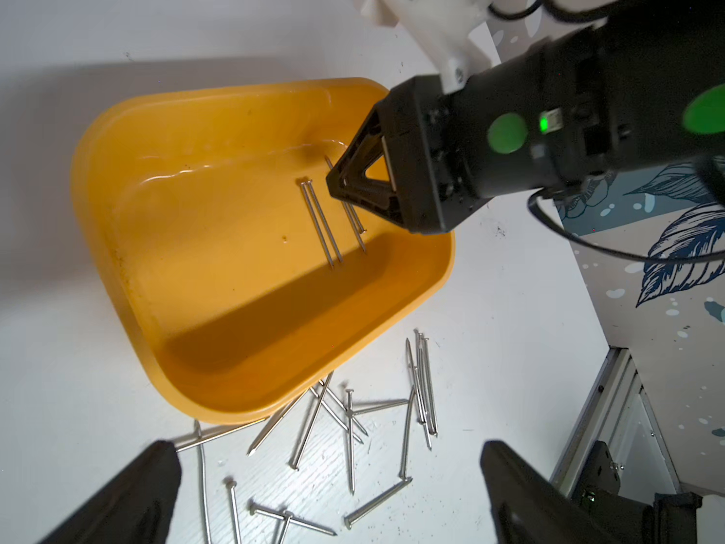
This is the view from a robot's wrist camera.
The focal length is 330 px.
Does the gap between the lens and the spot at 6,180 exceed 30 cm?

No

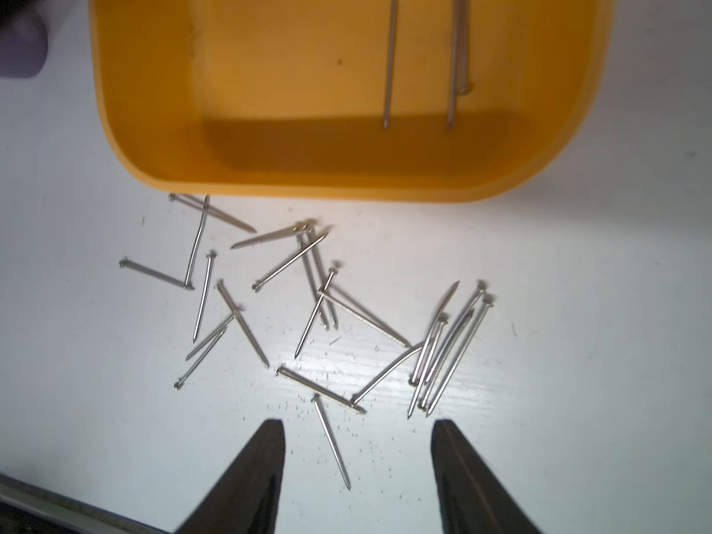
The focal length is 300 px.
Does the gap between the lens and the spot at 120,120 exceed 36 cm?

No

